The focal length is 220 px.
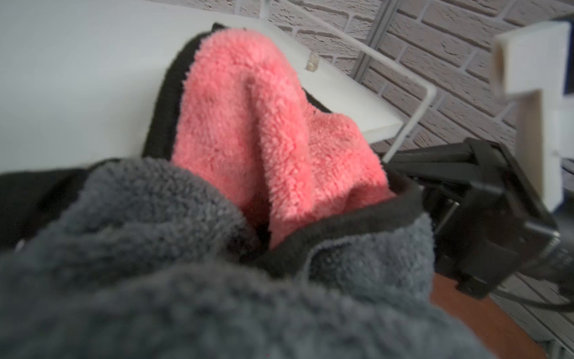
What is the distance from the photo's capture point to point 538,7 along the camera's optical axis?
0.433 m

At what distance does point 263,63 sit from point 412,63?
0.684 meters

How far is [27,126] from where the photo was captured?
83 mm

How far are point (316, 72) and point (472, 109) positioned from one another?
49.4 cm

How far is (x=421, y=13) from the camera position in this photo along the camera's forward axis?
0.565 metres

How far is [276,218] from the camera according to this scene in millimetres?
66

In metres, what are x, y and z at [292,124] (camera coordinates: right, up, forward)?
(0.001, 0.015, 0.068)

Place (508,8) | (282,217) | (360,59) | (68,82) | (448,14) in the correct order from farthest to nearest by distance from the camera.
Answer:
1. (360,59)
2. (448,14)
3. (508,8)
4. (68,82)
5. (282,217)

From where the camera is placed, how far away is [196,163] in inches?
2.69

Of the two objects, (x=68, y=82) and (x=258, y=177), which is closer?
(x=258, y=177)

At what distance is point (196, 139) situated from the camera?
0.223 feet

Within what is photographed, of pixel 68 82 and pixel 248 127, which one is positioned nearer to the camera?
pixel 248 127

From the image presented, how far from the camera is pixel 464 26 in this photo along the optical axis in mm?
513

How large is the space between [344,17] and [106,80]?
1.815 feet

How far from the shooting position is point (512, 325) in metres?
0.533

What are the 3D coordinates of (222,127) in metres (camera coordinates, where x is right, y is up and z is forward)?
(-0.020, 0.015, 0.069)

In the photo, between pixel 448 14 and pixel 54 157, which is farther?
pixel 448 14

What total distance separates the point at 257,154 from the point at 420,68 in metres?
0.684

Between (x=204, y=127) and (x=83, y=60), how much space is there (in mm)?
116

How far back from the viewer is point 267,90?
6.7 cm

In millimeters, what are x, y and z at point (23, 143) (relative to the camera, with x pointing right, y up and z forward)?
(-99, 13, 79)

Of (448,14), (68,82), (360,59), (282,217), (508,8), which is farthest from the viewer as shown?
(360,59)

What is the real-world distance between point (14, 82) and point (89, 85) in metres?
0.028
